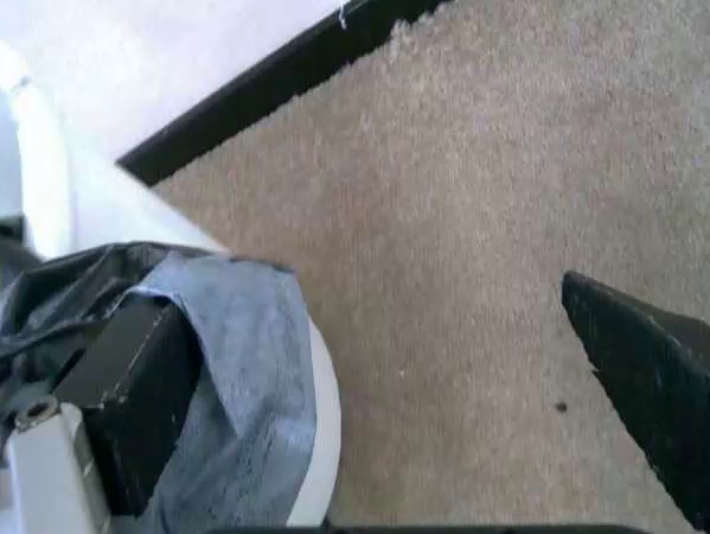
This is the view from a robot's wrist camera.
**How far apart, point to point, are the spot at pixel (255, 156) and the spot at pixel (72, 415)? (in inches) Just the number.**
16.4

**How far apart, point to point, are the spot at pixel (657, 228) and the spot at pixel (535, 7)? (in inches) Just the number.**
7.1

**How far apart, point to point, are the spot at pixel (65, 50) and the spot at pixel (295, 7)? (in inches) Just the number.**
8.8

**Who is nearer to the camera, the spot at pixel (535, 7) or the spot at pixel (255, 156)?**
spot at pixel (535, 7)

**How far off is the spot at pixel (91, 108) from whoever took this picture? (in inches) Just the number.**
16.4

